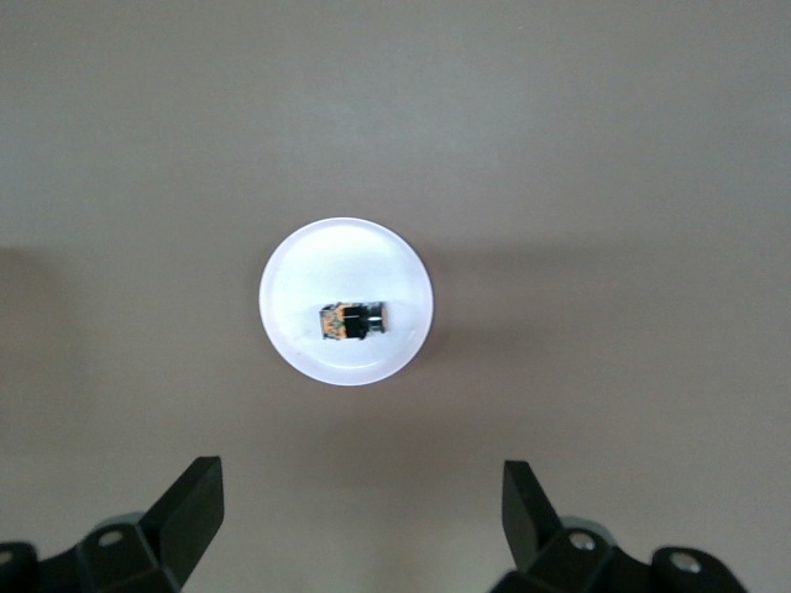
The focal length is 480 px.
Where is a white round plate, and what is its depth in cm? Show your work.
Pixel: (336, 260)
Edge pixels: (260, 301), (431, 301)
Size in the image = 431 - 260 = 171 px
Physical size ~ 18.4 cm
Depth = focal length * physical size / size in the image = 480 * 18.4 / 171 = 51.6 cm
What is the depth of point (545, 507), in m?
0.120
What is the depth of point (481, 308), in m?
0.519
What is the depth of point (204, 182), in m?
0.505
